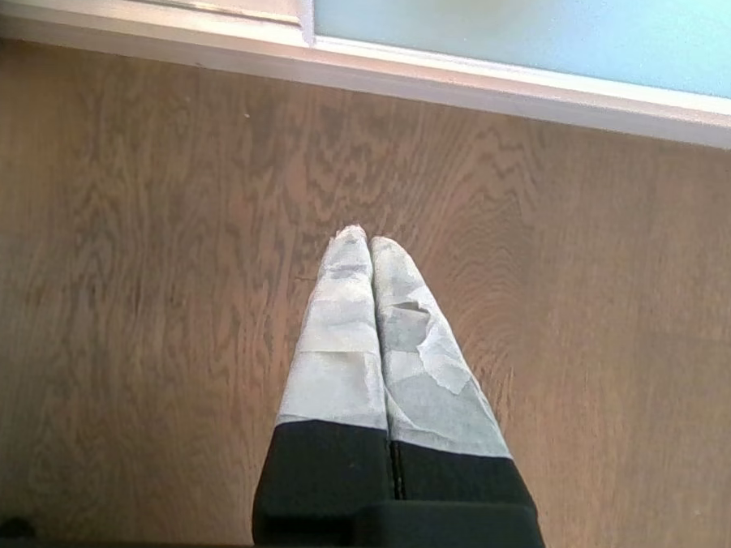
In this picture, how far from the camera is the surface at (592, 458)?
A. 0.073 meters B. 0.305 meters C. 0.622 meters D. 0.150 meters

C. 0.622 meters

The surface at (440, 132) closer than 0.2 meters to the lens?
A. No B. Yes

A. No

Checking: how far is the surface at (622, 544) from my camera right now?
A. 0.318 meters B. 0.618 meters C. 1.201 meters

B. 0.618 meters

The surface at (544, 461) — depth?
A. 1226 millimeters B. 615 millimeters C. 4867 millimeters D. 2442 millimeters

B. 615 millimeters

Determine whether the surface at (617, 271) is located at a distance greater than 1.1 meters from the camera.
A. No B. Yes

A. No

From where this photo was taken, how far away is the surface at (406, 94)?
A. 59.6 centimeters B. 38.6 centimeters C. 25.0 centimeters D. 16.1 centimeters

A. 59.6 centimeters

